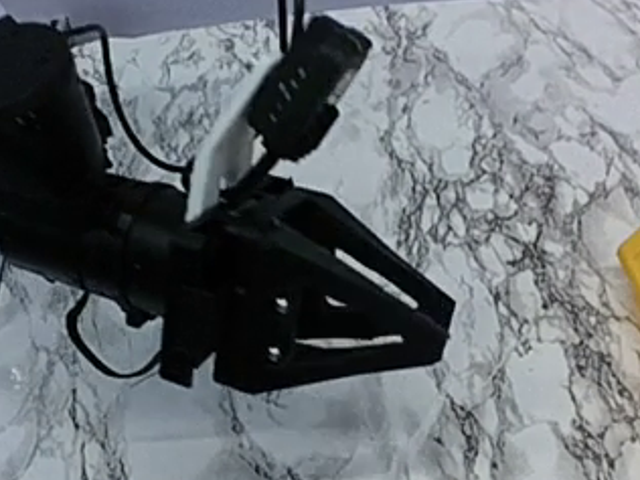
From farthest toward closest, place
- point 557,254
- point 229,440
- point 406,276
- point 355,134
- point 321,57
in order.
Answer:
point 355,134
point 557,254
point 229,440
point 406,276
point 321,57

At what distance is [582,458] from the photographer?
377 mm

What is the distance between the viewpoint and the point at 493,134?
0.56m

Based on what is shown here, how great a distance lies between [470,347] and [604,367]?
8.9 cm

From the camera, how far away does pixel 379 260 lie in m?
0.30

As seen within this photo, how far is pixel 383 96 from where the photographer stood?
603 mm

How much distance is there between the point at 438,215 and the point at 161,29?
448 millimetres

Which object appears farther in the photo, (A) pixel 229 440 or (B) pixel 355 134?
(B) pixel 355 134

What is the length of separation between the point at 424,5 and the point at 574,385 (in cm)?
44.7

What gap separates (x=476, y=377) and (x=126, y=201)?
242 mm

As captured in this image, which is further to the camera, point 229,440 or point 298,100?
point 229,440

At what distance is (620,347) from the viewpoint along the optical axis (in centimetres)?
42.4

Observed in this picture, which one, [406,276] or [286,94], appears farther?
[406,276]

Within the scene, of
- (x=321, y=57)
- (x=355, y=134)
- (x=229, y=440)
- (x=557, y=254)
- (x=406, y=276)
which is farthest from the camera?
(x=355, y=134)

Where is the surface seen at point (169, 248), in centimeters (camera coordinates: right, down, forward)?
(-5.9, 0.3, 27.0)

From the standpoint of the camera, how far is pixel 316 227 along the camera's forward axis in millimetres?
304

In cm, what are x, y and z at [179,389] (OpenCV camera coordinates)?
(-8.6, 9.3, 42.0)

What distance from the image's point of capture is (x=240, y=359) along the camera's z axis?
268mm

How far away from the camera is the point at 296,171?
54.4cm

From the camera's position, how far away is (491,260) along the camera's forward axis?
18.80 inches

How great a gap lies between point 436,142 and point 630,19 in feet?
1.03

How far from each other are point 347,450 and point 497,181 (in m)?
0.25

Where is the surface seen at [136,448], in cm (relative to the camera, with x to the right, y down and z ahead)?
(-10.8, 12.5, 39.4)
